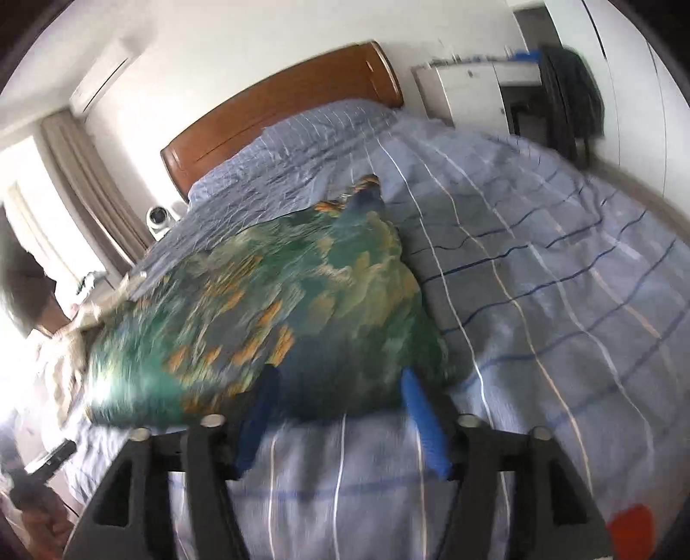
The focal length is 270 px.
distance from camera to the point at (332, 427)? 15.9 centimetres
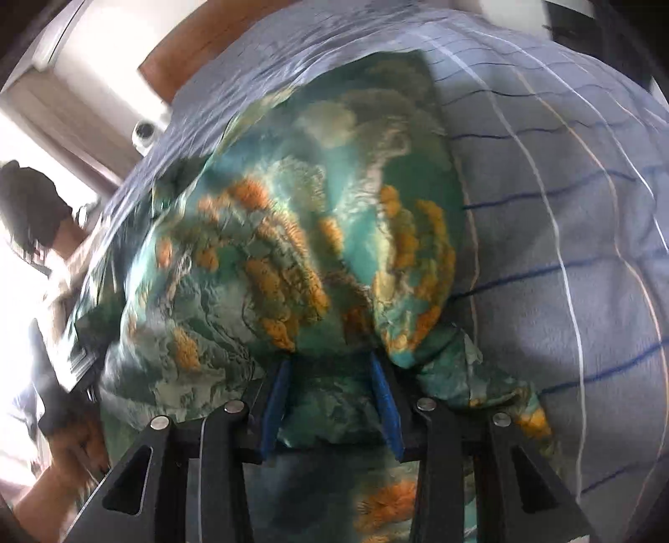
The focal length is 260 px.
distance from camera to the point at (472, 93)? 14.6 centimetres
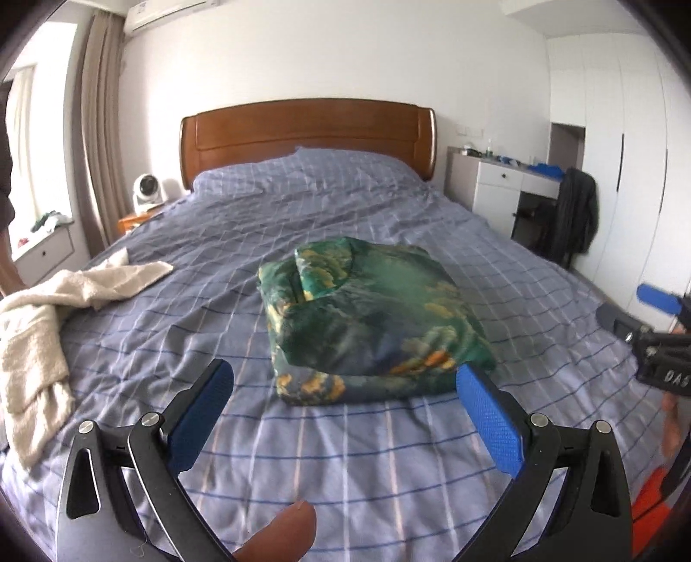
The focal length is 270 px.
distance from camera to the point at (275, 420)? 25.6 centimetres
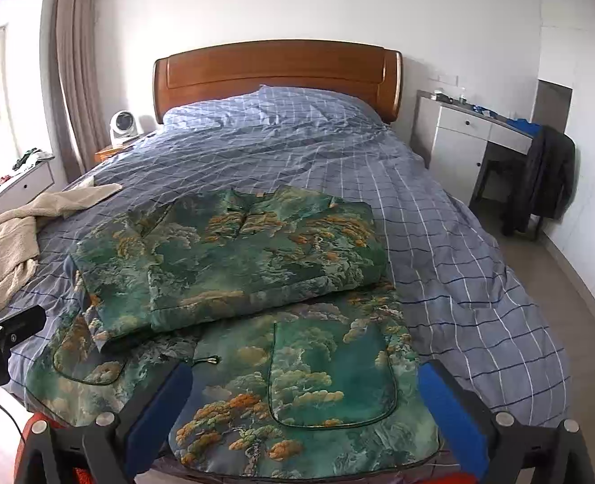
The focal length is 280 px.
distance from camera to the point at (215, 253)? 44.1 centimetres
